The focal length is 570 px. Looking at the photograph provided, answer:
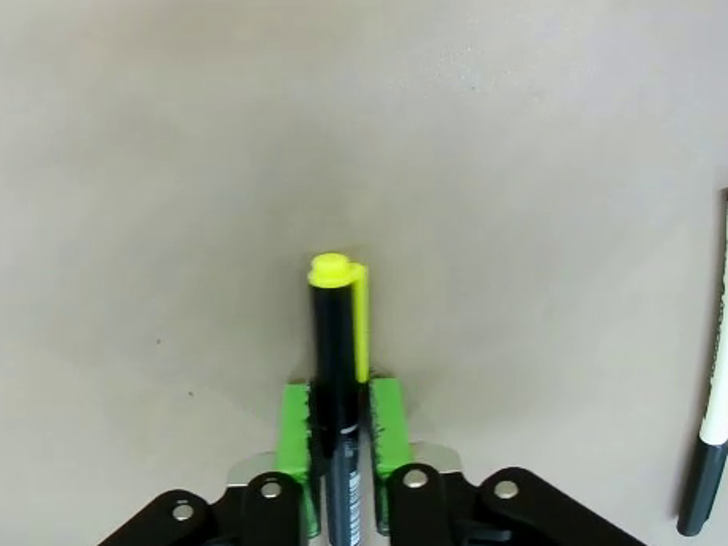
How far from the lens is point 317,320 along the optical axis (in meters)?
0.141

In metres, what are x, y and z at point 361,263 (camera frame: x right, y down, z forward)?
(-0.001, -0.002, 0.145)

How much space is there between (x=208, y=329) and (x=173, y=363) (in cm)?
1.5

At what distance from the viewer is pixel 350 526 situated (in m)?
0.159

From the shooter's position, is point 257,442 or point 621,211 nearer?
point 621,211

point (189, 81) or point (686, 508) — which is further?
point (686, 508)

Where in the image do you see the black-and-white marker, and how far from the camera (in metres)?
(722,360), 0.162 metres

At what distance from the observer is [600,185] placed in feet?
0.463

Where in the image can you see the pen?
(337, 337)

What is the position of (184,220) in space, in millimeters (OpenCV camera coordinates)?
(-45, -13, 137)

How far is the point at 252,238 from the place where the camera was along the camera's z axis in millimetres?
141

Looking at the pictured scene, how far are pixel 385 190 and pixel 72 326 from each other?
9.5 cm

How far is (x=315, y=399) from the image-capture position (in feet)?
0.494

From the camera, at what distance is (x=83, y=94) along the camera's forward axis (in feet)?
0.404

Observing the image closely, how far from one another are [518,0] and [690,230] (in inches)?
3.22

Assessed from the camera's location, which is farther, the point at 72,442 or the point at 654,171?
the point at 72,442

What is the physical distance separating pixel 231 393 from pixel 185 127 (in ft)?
0.247

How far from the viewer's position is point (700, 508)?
0.604 feet

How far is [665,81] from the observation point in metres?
0.131
